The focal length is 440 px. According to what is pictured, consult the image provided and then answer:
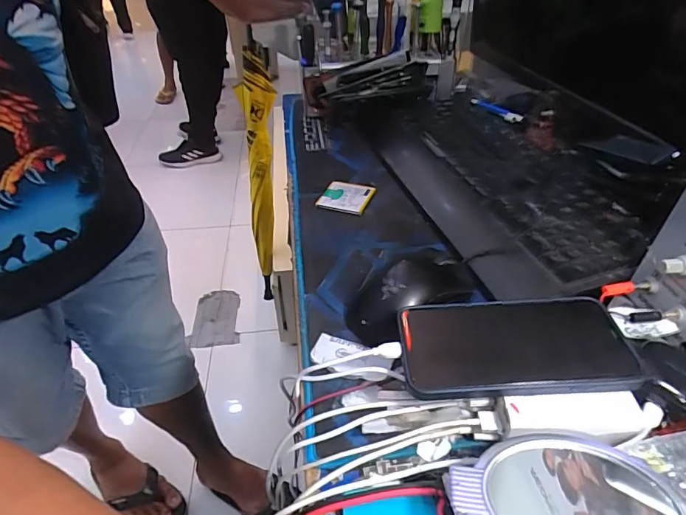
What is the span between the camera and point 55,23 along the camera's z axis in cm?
48.7

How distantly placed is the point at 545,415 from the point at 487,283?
145 millimetres

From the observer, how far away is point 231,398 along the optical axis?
1434 millimetres

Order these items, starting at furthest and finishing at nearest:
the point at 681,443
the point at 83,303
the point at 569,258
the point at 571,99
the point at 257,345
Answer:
the point at 257,345, the point at 83,303, the point at 571,99, the point at 569,258, the point at 681,443

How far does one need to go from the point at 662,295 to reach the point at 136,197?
684mm

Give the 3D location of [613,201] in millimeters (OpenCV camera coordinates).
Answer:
(295, -61, 486)

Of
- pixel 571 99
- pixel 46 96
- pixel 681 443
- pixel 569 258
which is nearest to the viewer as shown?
pixel 681 443

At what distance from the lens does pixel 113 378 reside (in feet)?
2.60

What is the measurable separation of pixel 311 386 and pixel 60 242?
38.1 centimetres

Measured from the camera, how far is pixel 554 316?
0.34m

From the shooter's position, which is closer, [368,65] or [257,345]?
[368,65]

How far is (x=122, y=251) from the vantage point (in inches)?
26.24

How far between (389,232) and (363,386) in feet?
0.69

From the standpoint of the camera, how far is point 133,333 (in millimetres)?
732

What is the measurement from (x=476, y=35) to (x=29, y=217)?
1026 millimetres

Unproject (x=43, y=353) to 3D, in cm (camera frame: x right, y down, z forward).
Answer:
(-48.0, 15.3, 71.3)

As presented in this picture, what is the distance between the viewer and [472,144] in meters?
0.61

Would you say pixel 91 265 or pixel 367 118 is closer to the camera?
pixel 91 265

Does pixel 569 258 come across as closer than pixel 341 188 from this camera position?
Yes

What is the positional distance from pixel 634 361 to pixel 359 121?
0.54 metres

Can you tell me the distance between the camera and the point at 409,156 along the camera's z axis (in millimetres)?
641

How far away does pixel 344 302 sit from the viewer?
423 millimetres

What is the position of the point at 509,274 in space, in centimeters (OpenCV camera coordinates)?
(15.7, 1.6, 41.9)
